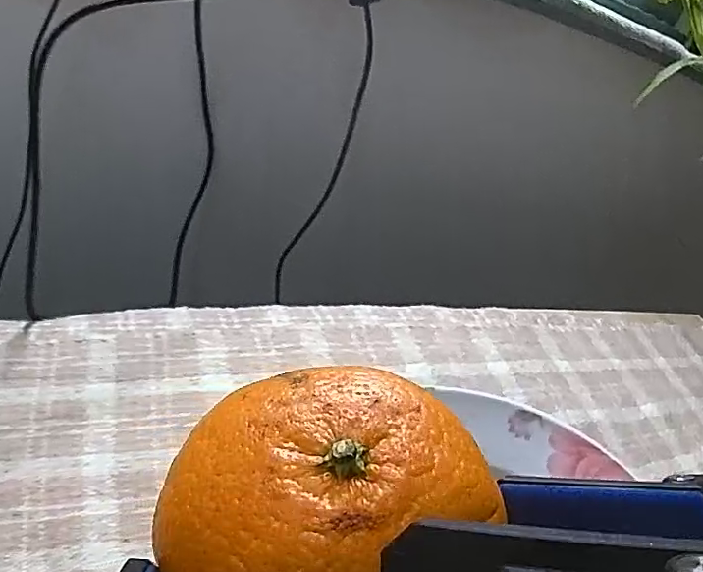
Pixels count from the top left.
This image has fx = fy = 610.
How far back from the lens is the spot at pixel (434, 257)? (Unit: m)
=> 0.497
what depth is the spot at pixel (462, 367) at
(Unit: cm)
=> 30.3
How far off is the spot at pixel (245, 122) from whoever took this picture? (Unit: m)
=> 0.386
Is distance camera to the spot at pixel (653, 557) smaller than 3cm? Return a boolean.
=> false
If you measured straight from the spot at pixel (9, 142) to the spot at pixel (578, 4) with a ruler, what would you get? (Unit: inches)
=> 15.9
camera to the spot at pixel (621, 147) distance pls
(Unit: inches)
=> 19.2
